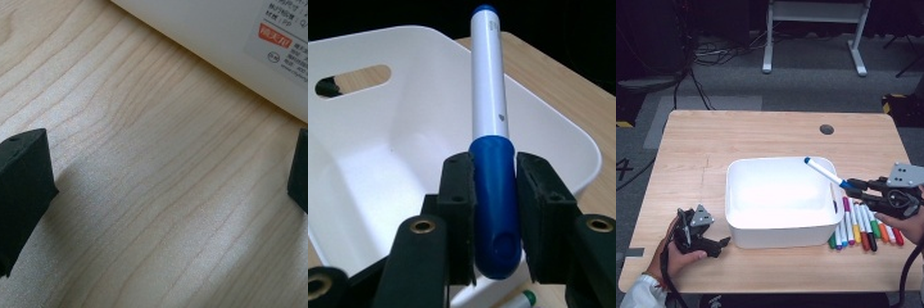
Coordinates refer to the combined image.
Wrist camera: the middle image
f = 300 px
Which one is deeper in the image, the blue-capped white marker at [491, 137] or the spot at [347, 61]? spot at [347, 61]
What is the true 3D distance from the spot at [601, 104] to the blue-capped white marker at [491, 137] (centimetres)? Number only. 44.4
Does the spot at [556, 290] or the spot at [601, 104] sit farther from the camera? spot at [601, 104]
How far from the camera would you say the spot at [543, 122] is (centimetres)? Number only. 23.5
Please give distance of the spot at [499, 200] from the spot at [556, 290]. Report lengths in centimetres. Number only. 22.1
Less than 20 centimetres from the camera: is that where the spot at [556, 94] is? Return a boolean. False
